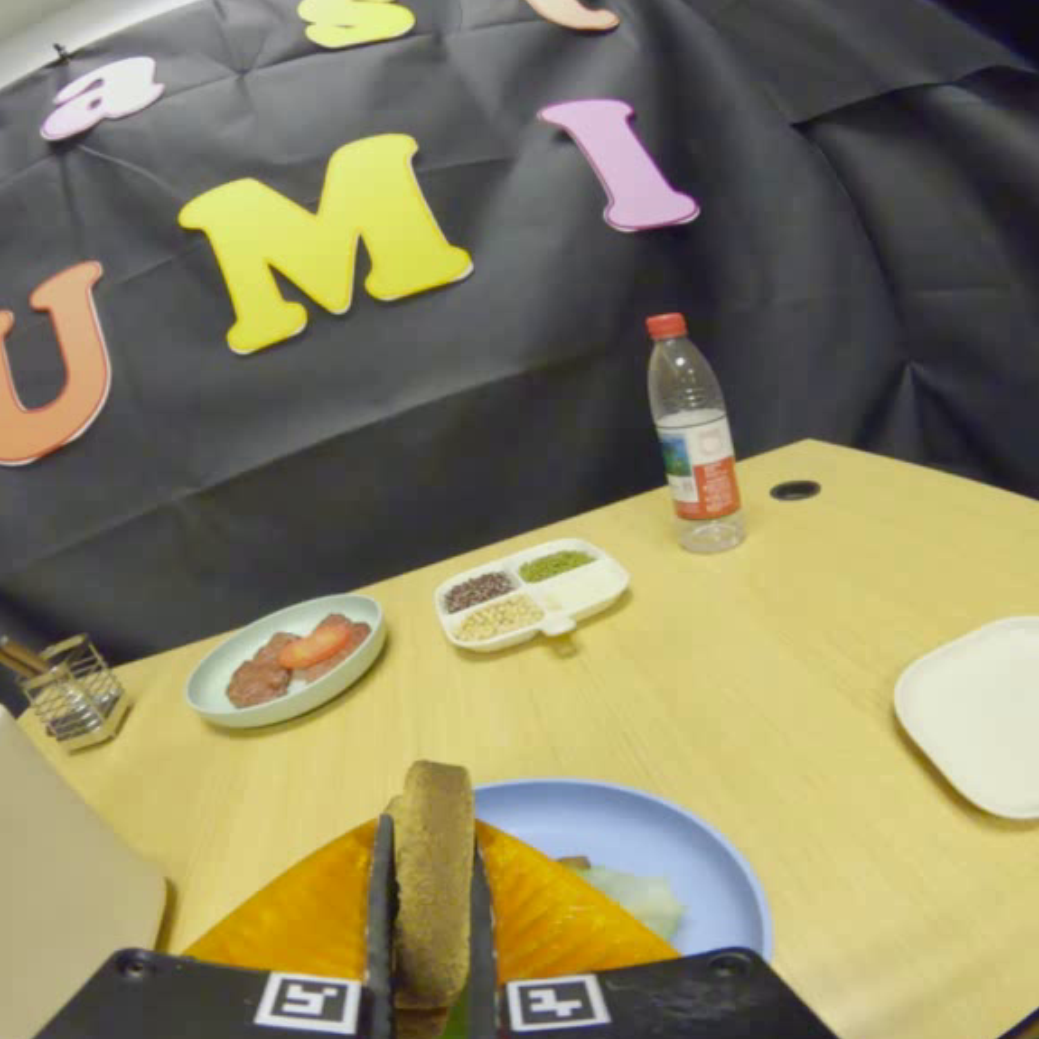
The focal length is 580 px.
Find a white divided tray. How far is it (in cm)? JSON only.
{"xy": [535, 595], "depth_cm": 50.3}
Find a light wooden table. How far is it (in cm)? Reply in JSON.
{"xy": [777, 702], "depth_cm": 28.2}
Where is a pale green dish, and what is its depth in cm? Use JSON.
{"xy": [279, 676], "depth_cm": 49.9}
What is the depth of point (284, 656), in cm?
52.4
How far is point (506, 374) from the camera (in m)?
0.770
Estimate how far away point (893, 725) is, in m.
0.219
